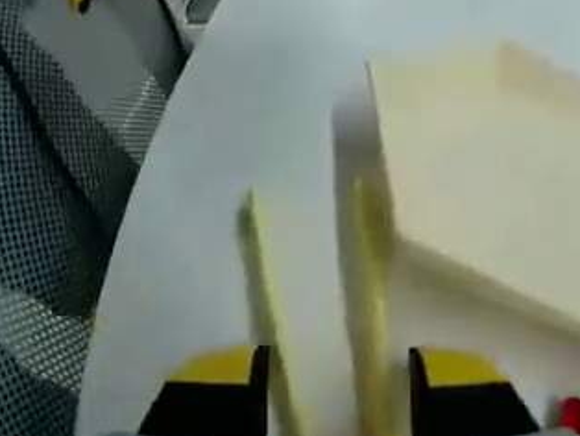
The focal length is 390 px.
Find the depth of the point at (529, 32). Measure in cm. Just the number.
31.7
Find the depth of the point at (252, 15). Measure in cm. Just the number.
31.0
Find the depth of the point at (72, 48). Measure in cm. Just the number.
19.1
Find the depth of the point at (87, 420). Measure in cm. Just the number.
11.3
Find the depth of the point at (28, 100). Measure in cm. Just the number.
16.2
